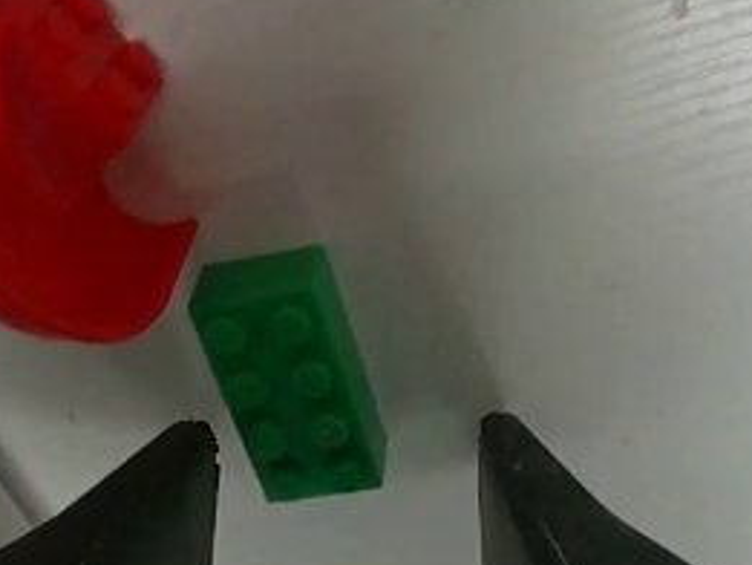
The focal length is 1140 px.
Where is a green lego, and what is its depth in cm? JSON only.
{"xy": [269, 315], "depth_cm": 13.3}
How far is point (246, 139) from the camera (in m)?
0.13
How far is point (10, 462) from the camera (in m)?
0.16
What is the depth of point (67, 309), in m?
0.11
